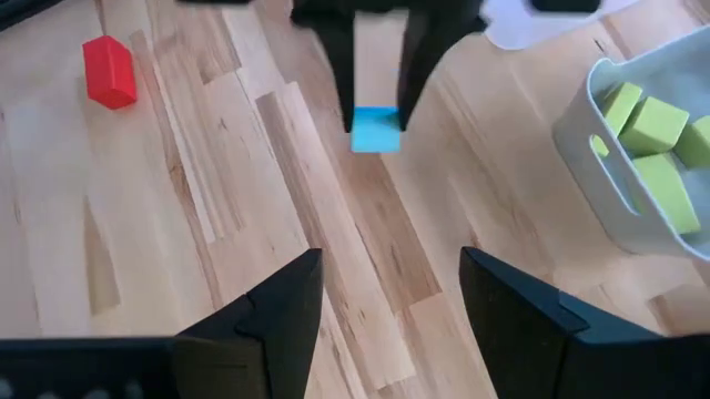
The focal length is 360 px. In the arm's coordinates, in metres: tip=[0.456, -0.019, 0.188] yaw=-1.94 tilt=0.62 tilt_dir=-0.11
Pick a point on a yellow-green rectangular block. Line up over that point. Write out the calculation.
Yellow-green rectangular block: at (657, 170)
Going straight down, the gripper lands at: (416, 278)
Offset right in the image ≈ 0.182 m
Offset up in the image ≈ 0.079 m
Image right, in the arm's axes = (cos(yaw), sin(yaw)) = (cos(-1.94), sin(-1.94)) = (-0.361, -0.933)
Image up, in the arm's axes = (-sin(yaw), cos(yaw)) = (0.933, -0.361)
Move = offset right × image right + offset up × image up = 0.182 × (-0.361, -0.933) + 0.079 × (0.933, -0.361) = (0.008, -0.198) m
New position = tip + move = (0.456, -0.019) + (0.008, -0.198) = (0.464, -0.217) m
Length of the move = √(0.008² + (-0.198)²) = 0.198 m
Already lined up (within 0.02 m)? 0.198 ≥ 0.02, so no
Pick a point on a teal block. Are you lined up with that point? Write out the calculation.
Teal block: at (375, 134)
Going straight down, the gripper lands at: (416, 278)
Offset right in the image ≈ -0.019 m
Offset up in the image ≈ 0.084 m
Image right, in the arm's axes = (cos(yaw), sin(yaw)) = (cos(-1.94), sin(-1.94)) = (-0.361, -0.933)
Image up, in the arm's axes = (-sin(yaw), cos(yaw)) = (0.933, -0.361)
Move = offset right × image right + offset up × image up = -0.019 × (-0.361, -0.933) + 0.084 × (0.933, -0.361) = (0.085, -0.013) m
New position = tip + move = (0.456, -0.019) + (0.085, -0.013) = (0.541, -0.032) m
Length of the move = √(0.085² + (-0.013)²) = 0.086 m
Lined up (within 0.02 m)? 0.086 ≥ 0.02, so no
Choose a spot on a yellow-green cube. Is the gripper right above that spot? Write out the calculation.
Yellow-green cube: at (649, 136)
Going straight down, the gripper lands at: (416, 278)
Offset right in the image ≈ 0.173 m
Offset up in the image ≈ 0.100 m
Image right, in the arm's axes = (cos(yaw), sin(yaw)) = (cos(-1.94), sin(-1.94)) = (-0.361, -0.933)
Image up, in the arm's axes = (-sin(yaw), cos(yaw)) = (0.933, -0.361)
Move = offset right × image right + offset up × image up = 0.173 × (-0.361, -0.933) + 0.100 × (0.933, -0.361) = (0.031, -0.198) m
New position = tip + move = (0.456, -0.019) + (0.031, -0.198) = (0.487, -0.217) m
Length of the move = √(0.031² + (-0.198)²) = 0.200 m
Lined up (within 0.02 m)? 0.200 ≥ 0.02, so no
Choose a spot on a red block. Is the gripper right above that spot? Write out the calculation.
Red block: at (107, 55)
Going straight down, the gripper lands at: (416, 278)
Offset right in the image ≈ -0.289 m
Offset up in the image ≈ 0.210 m
Image right, in the arm's axes = (cos(yaw), sin(yaw)) = (cos(-1.94), sin(-1.94)) = (-0.361, -0.933)
Image up, in the arm's axes = (-sin(yaw), cos(yaw)) = (0.933, -0.361)
Move = offset right × image right + offset up × image up = -0.289 × (-0.361, -0.933) + 0.210 × (0.933, -0.361) = (0.300, 0.194) m
New position = tip + move = (0.456, -0.019) + (0.300, 0.194) = (0.756, 0.175) m
Length of the move = √(0.300² + 0.194²) = 0.357 m
Lined up (within 0.02 m)? 0.357 ≥ 0.02, so no
